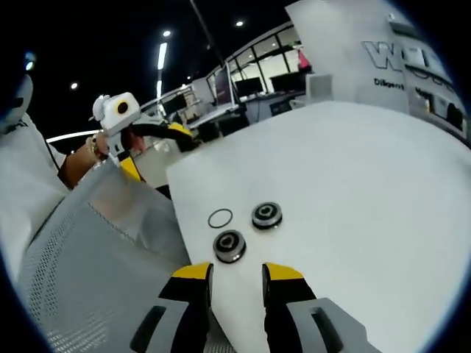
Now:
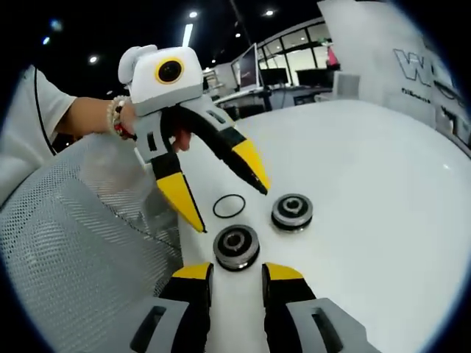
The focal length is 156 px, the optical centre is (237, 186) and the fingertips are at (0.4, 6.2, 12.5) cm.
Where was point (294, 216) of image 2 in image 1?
[268, 218]
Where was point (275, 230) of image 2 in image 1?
[256, 230]
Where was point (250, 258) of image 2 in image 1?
[240, 251]
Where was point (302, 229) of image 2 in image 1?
[276, 227]
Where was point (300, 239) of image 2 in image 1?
[275, 234]
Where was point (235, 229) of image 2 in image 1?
[226, 233]
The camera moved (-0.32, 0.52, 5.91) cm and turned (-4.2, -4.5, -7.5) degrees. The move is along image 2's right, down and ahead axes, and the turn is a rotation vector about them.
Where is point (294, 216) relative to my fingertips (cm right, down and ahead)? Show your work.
In image 1: (268, 218)
Lens distortion: too large to triangulate
Depth ≈ 13.7 cm
Right of the camera ≈ 5.3 cm
Down from the camera ≈ 2.8 cm
Offset = (right, down, depth) − fingertips = (5.3, 2.8, 13.7) − (0.4, 6.2, 12.5) = (4.9, -3.4, 1.2) cm
Between the fingers? no
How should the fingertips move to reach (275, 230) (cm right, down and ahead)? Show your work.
In image 1: (256, 230)
Lens distortion: too large to triangulate
Depth ≈ 15.2 cm
Right of the camera ≈ 3.9 cm
Down from the camera ≈ 4.5 cm
Offset = (right, down, depth) − fingertips = (3.9, 4.5, 15.2) − (0.4, 6.2, 12.5) = (3.5, -1.7, 2.7) cm
Between the fingers? no
